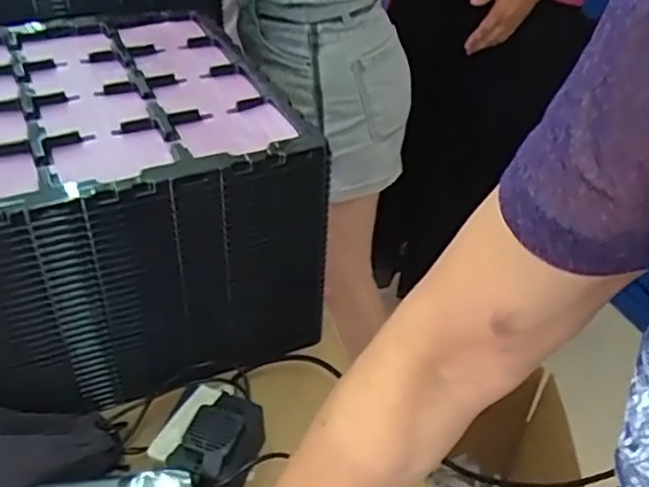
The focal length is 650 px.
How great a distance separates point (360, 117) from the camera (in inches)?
38.12

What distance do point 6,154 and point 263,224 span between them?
21.7cm

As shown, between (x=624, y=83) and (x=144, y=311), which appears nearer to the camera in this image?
(x=624, y=83)

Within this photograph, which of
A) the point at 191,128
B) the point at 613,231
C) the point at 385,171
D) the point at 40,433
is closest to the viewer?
the point at 613,231

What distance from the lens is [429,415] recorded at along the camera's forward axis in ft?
1.33

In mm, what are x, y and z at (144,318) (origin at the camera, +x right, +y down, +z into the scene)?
(-157, 65, 556)

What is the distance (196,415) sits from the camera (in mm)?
526

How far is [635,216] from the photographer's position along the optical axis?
0.28 metres

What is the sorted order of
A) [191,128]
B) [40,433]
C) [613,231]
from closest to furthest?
[613,231]
[40,433]
[191,128]

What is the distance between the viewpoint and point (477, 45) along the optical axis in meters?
1.13

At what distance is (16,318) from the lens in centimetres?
50.0

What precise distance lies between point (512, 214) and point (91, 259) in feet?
1.07

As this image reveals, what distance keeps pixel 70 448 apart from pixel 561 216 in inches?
16.08

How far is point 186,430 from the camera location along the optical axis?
1.688 ft

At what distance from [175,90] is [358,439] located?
386 millimetres

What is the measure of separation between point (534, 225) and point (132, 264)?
329 millimetres

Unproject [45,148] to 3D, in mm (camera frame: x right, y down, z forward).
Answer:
(-231, -79, 530)

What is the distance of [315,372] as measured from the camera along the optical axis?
61.1 cm

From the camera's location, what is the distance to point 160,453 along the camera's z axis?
50.9 cm

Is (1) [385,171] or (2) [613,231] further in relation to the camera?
(1) [385,171]

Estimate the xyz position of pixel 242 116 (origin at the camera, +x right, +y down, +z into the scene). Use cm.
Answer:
(-7.3, -11.3, 58.6)

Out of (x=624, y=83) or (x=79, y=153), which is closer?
(x=624, y=83)

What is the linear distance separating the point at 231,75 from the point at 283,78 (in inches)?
12.81
